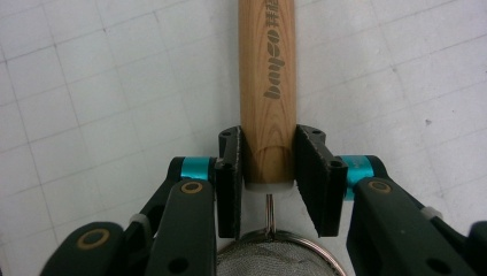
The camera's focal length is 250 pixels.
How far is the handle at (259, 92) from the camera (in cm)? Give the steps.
Physical size ≈ 1.9 cm
Opposite edges: (240, 92), (295, 92)
Size in the image = 295 − 240 = 55 px
Depth = focal length × physical size / size in the image = 250 × 1.9 / 55 = 8.6 cm
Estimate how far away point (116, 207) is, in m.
0.11
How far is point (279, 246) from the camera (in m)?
0.09
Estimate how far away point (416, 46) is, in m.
0.11
